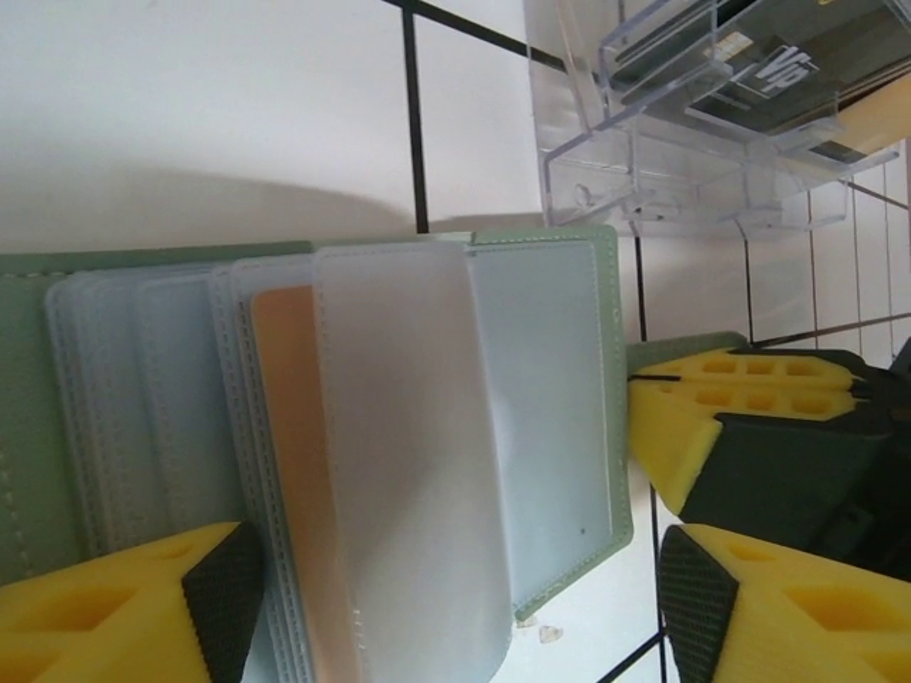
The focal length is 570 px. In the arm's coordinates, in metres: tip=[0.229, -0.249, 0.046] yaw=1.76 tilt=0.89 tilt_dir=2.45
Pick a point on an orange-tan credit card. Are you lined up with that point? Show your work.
Orange-tan credit card: at (282, 456)
Going straight down, the gripper lands at: (407, 532)
Error right in the image: about -0.023 m
Error up in the image: about 0.017 m
Image right, in the arm's axes = (cos(yaw), sin(yaw)) = (cos(1.76), sin(1.76)) = (-0.188, 0.982)
Image up, in the arm's axes = (-sin(yaw), cos(yaw)) = (-0.982, -0.188)
Move = error right * image right + error up * image up = -0.023 * (-0.188, 0.982) + 0.017 * (-0.982, -0.188) = (-0.012, -0.026) m
New position = tip + move = (0.229, -0.249) + (-0.012, -0.026) = (0.217, -0.275) m
Distance to move = sqrt((-0.012)^2 + (-0.026)^2) = 0.029 m
Lined up (within 0.02 m)? 0.029 >= 0.02, so no
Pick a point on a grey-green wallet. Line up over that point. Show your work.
Grey-green wallet: at (548, 427)
Going straight down, the gripper lands at: (407, 532)
Error right in the image: about 0.061 m
Error up in the image: about 0.015 m
Image right, in the arm's axes = (cos(yaw), sin(yaw)) = (cos(1.76), sin(1.76)) = (-0.188, 0.982)
Image up, in the arm's axes = (-sin(yaw), cos(yaw)) = (-0.982, -0.188)
Move = error right * image right + error up * image up = 0.061 * (-0.188, 0.982) + 0.015 * (-0.982, -0.188) = (-0.026, 0.057) m
New position = tip + move = (0.229, -0.249) + (-0.026, 0.057) = (0.203, -0.192) m
Distance to move = sqrt((-0.026)^2 + 0.057^2) = 0.063 m
Lined up before moving (within 0.02 m)? 0.063 >= 0.02, so no
